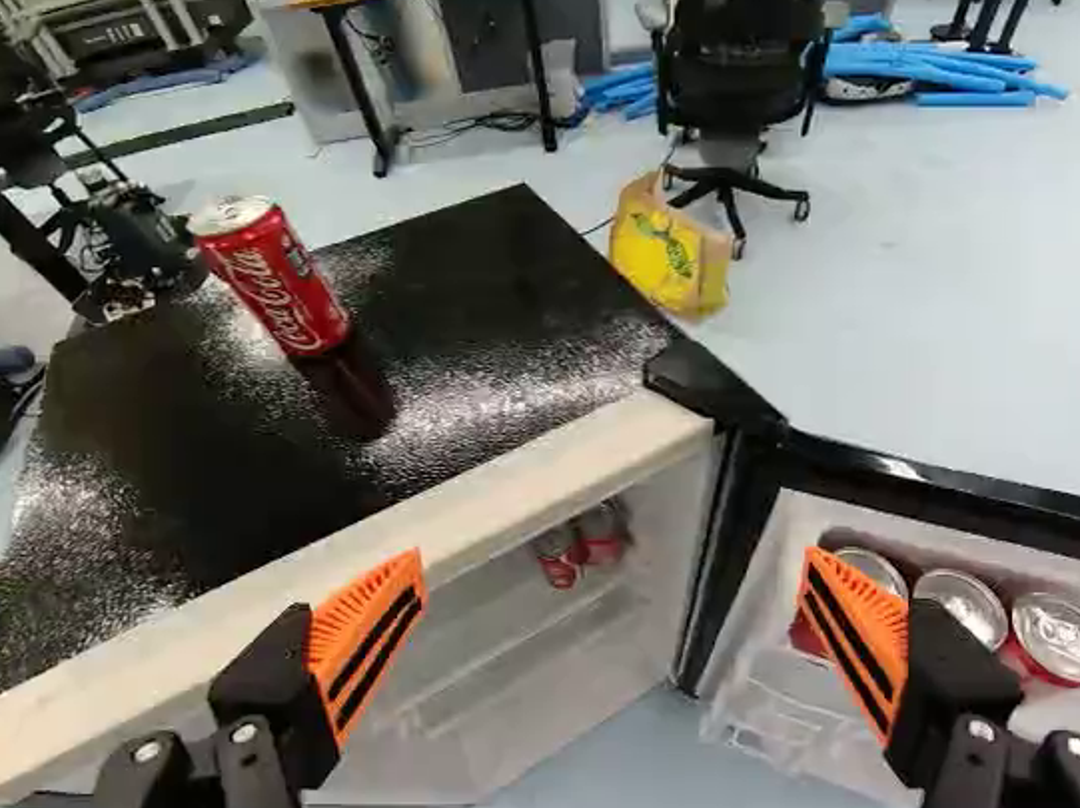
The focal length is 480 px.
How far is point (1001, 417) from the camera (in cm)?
128.0
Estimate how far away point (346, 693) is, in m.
0.129
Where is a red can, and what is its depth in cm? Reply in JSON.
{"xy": [244, 236], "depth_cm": 29.2}
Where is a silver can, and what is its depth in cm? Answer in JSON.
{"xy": [969, 599], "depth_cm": 29.8}
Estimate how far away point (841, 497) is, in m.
0.298
